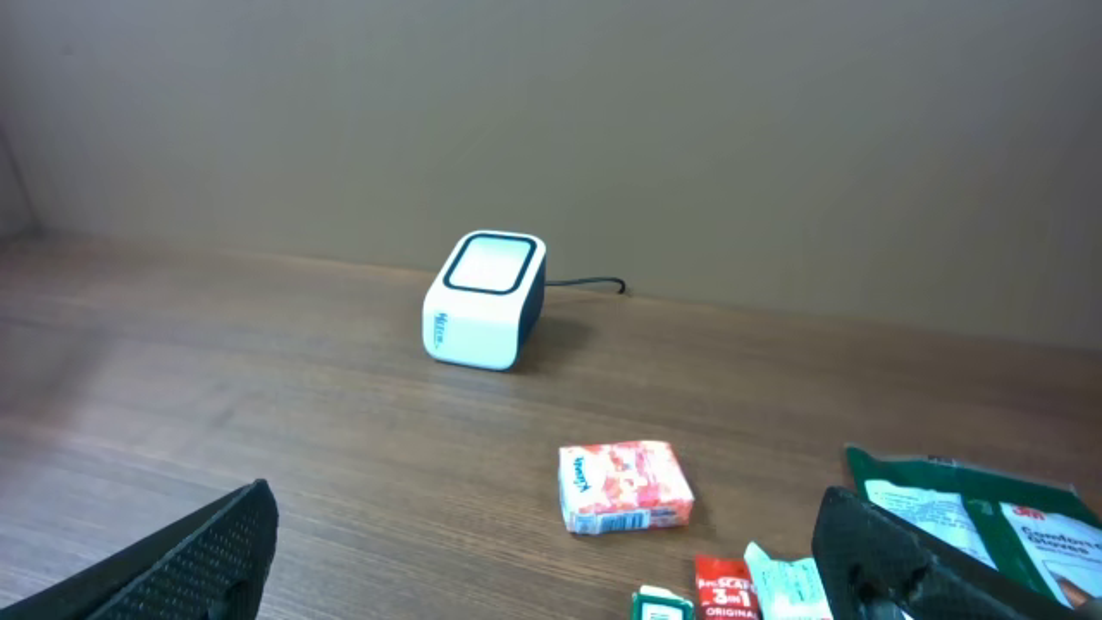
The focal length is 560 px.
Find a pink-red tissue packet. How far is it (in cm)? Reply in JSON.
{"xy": [627, 486], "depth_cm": 32.9}
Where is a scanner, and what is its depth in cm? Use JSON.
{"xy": [486, 300], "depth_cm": 48.2}
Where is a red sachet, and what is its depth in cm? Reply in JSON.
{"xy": [727, 584], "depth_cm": 29.0}
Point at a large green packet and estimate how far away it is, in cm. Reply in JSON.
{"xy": [982, 507], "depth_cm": 33.1}
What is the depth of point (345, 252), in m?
0.73
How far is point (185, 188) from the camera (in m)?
0.76
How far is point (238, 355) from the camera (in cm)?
51.3
